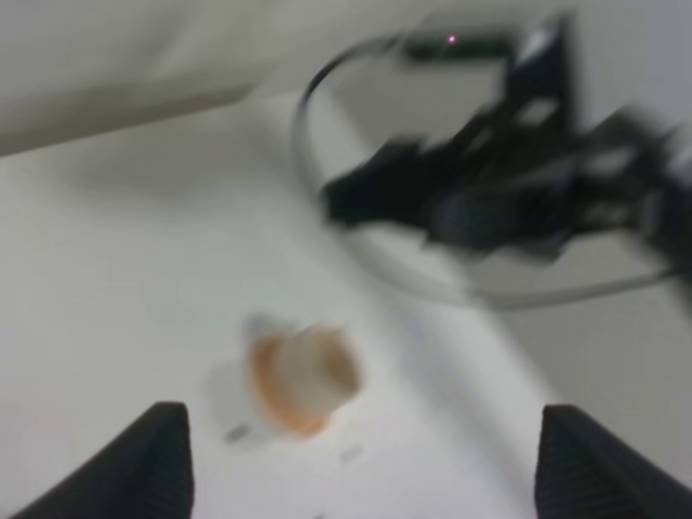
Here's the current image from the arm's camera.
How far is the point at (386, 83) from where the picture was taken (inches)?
31.2 inches
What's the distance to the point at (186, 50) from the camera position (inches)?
18.8 inches
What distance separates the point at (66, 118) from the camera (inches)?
17.1 inches
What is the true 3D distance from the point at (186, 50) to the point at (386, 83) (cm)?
36.1 centimetres
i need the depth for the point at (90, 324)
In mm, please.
344 millimetres
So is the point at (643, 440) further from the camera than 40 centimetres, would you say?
yes
